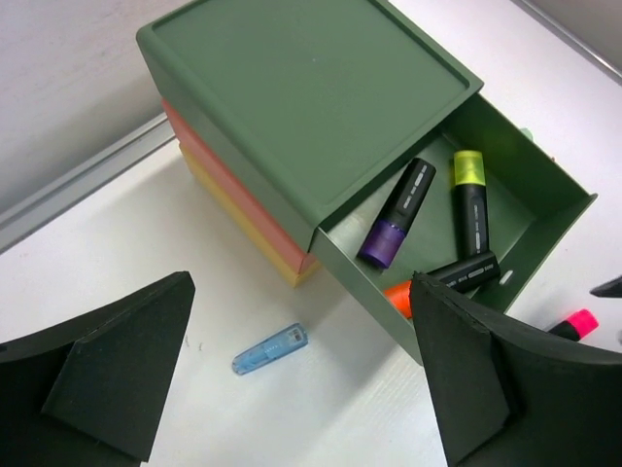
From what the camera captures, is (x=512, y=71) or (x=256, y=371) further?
(x=512, y=71)

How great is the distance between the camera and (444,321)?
4.36 inches

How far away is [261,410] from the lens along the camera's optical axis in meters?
0.404

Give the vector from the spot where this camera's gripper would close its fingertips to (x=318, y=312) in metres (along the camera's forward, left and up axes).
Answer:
(0.295, -0.011, -0.073)

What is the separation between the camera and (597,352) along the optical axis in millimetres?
70

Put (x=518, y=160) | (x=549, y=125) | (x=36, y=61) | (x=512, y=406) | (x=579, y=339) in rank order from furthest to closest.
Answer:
1. (x=549, y=125)
2. (x=579, y=339)
3. (x=36, y=61)
4. (x=518, y=160)
5. (x=512, y=406)

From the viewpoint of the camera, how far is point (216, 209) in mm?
473

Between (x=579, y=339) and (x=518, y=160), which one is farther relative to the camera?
(x=579, y=339)

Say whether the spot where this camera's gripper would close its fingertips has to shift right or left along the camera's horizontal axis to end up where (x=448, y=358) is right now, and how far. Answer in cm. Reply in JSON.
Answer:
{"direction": "right", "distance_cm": 4.5}

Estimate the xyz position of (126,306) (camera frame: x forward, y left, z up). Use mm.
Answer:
(105, 52, -20)

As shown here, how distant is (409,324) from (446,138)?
0.196 metres

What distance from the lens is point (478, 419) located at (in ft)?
0.291

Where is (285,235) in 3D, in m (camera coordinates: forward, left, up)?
(0.313, 0.024, -0.002)

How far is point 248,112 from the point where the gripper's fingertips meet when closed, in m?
0.162

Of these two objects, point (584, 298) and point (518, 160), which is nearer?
point (518, 160)

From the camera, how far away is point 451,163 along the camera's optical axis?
351 millimetres

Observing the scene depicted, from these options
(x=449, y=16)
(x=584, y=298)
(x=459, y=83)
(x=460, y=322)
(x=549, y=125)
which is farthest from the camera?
(x=449, y=16)

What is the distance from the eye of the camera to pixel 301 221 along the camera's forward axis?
25.4cm

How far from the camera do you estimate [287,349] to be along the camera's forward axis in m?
0.415

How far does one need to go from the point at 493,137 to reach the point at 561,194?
7.2cm

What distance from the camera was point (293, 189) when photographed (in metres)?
0.250

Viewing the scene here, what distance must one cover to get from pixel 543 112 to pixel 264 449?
60.5 cm

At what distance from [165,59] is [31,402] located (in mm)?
264

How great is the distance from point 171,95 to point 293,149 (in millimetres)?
123

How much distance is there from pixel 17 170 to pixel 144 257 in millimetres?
185

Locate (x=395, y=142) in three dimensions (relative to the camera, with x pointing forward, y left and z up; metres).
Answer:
(0.272, -0.058, 0.065)

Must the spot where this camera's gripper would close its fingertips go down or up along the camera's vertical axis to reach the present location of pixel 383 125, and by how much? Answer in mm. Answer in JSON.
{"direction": "up", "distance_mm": 97}
